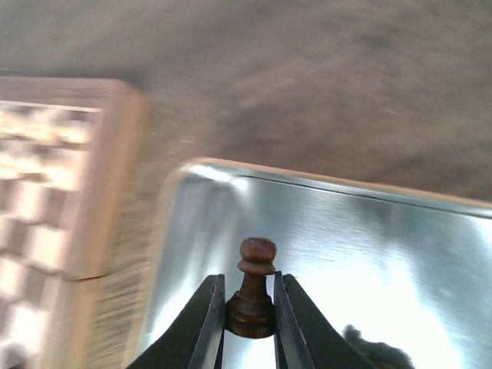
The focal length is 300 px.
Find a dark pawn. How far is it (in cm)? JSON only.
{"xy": [250, 313], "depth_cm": 8.5}
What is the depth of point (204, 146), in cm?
20.9
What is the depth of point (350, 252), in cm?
16.3
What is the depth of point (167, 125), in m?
0.22
